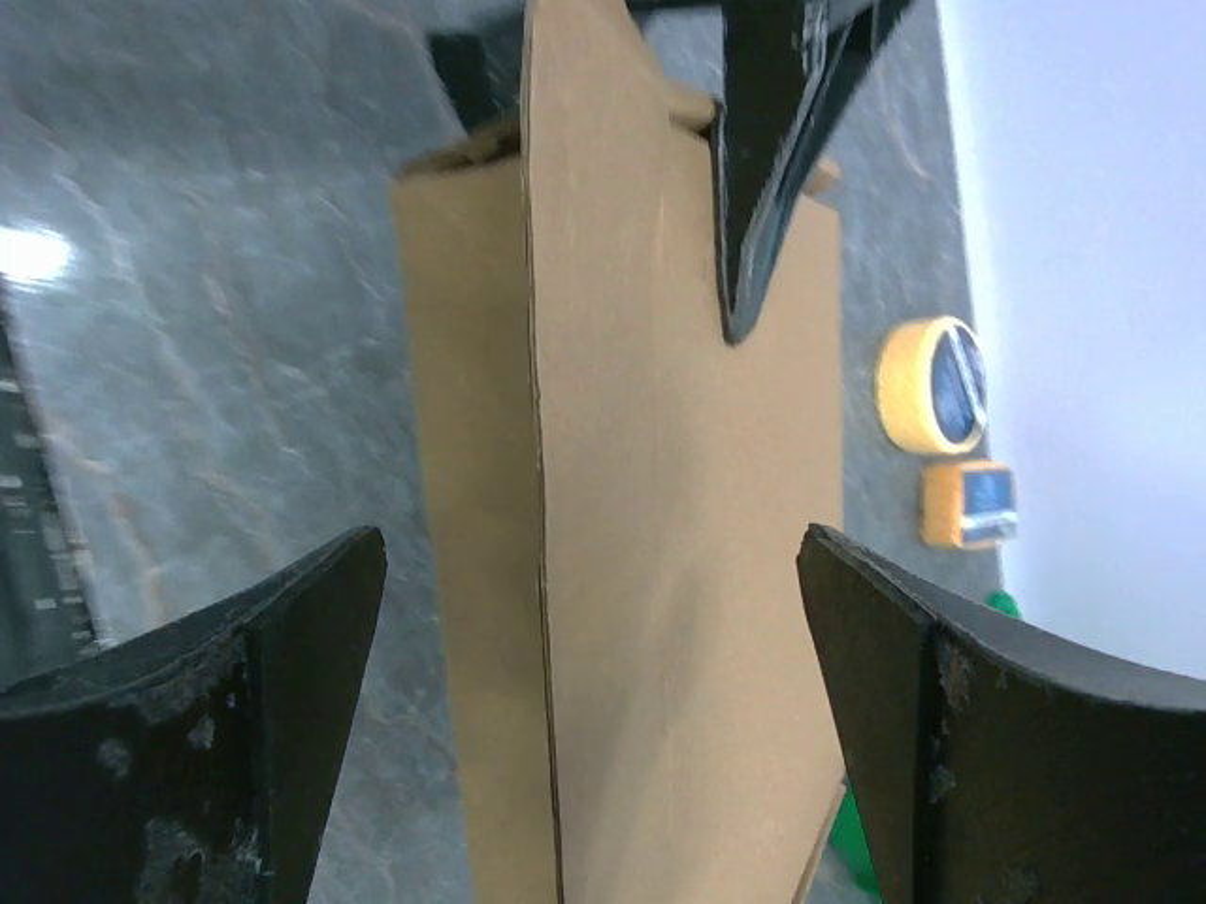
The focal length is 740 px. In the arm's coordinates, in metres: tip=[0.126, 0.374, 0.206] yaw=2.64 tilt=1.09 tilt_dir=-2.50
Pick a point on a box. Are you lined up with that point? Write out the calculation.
Box: pixel (660, 565)
Where the gripper would land if it went straight down: (588, 543)
Error right in the image ≈ 0.022 m
Error up in the image ≈ -0.007 m
Image right, in the arm's axes = (cos(yaw), sin(yaw)) = (cos(2.64), sin(2.64)) = (-0.877, 0.481)
Image up, in the arm's axes = (-sin(yaw), cos(yaw)) = (-0.481, -0.877)
Move = error right × image right + error up × image up = 0.022 × (-0.877, 0.481) + (-0.007) × (-0.481, -0.877) = (-0.016, 0.017) m
New position = tip + move = (0.126, 0.374) + (-0.016, 0.017) = (0.110, 0.391) m
Distance to move = √((-0.016)² + 0.017²) = 0.023 m
Lined up (within 0.02 m)? 0.023 ≥ 0.02, so no
